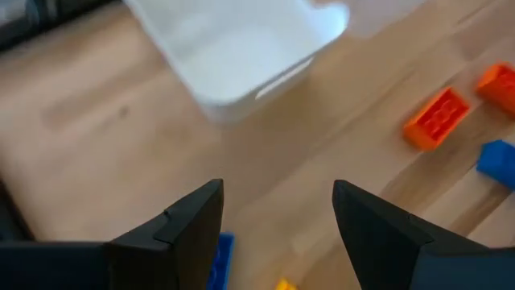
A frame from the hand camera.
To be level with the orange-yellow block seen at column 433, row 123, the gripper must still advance 0.155 meters.
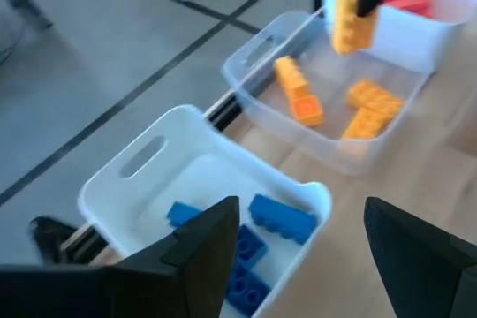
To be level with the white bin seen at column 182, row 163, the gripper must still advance 0.222 meters.
